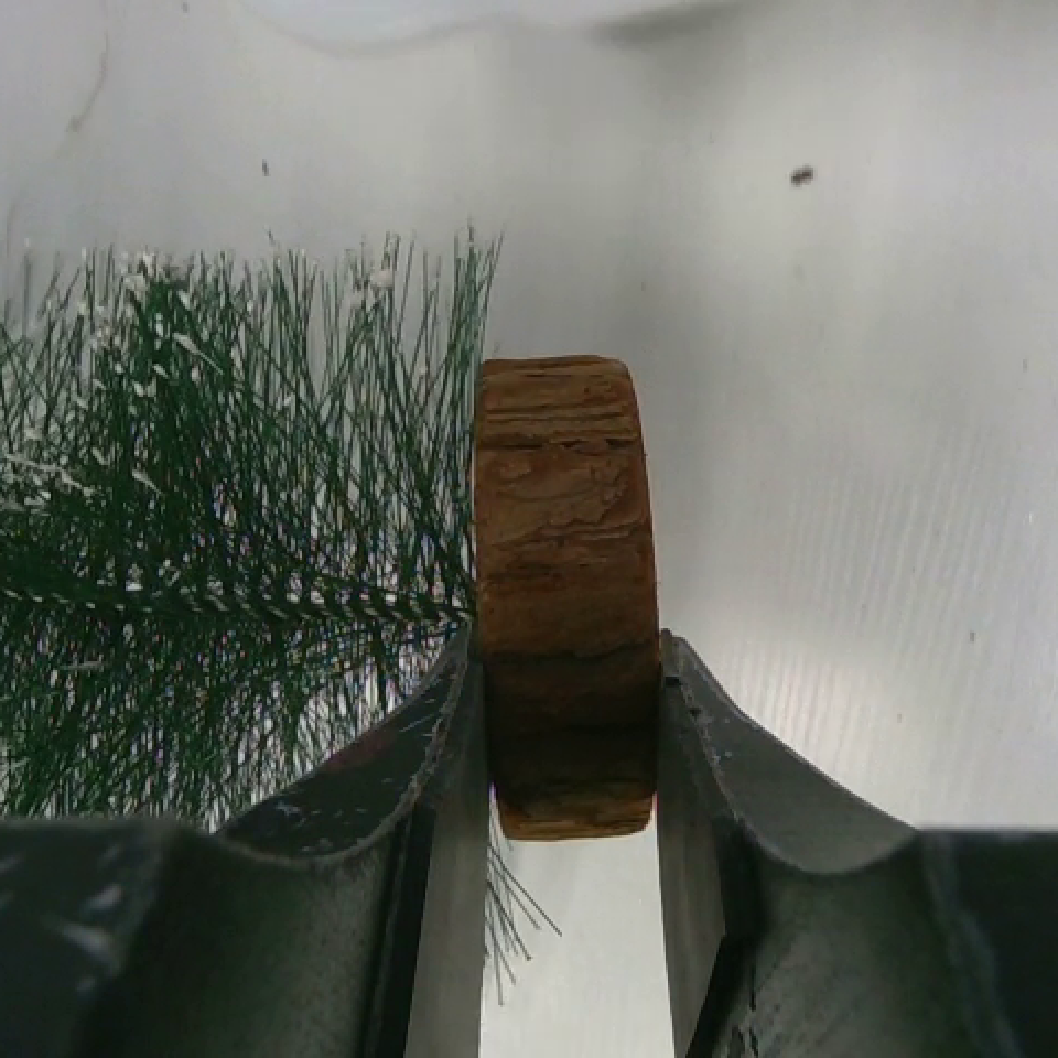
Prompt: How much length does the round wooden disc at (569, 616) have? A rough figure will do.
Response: Approximately 77mm.

